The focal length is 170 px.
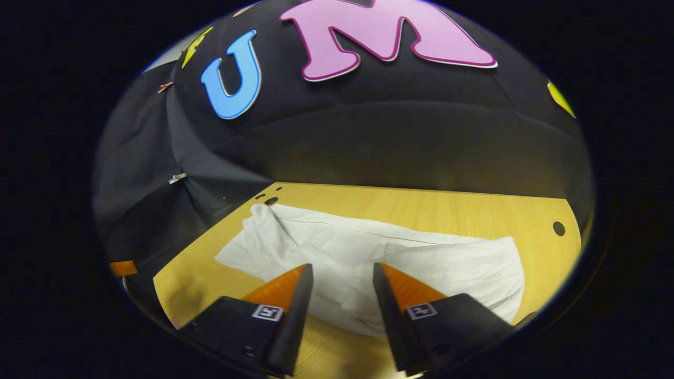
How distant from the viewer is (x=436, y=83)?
200 mm

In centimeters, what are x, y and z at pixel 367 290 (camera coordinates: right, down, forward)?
(4.2, 15.6, 20.2)

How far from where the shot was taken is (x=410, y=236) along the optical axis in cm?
27.6

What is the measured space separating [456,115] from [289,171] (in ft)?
1.695

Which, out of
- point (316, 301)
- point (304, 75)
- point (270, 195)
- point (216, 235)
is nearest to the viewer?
point (316, 301)

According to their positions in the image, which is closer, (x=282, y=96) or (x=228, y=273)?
(x=228, y=273)

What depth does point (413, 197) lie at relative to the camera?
400 millimetres

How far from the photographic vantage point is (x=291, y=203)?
0.517 m

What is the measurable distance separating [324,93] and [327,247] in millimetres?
363

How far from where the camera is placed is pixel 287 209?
46.1 cm

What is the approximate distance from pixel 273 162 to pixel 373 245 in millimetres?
445

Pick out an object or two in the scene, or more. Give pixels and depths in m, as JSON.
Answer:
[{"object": "trousers", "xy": [368, 252], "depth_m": 0.270}]

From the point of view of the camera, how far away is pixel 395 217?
0.363 metres

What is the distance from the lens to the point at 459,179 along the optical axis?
328 mm

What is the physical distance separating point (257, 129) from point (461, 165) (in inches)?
22.20

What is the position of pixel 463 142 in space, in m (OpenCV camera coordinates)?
(0.259, -0.119, 0.262)

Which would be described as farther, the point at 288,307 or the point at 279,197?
the point at 279,197

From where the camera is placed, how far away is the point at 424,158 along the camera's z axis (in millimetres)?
336
